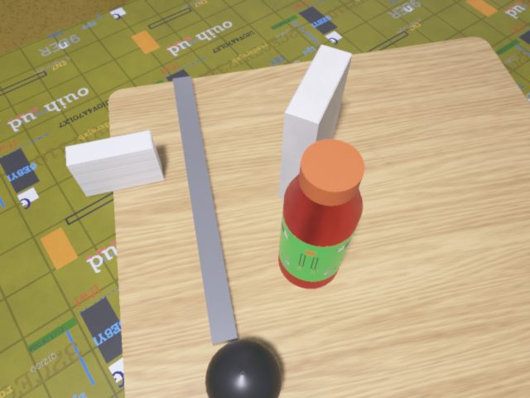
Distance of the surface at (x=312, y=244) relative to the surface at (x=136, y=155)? 143 millimeters.
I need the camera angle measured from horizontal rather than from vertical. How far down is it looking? 60°.
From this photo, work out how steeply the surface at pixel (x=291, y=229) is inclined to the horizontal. 89°.
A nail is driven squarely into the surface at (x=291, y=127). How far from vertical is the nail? 90°.
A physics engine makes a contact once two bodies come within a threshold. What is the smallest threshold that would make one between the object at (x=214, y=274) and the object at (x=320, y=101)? 48 millimeters.
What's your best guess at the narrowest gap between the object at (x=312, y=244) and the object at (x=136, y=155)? 103 millimeters.
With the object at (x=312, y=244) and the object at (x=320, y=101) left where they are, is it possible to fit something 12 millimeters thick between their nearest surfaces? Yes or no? Yes.
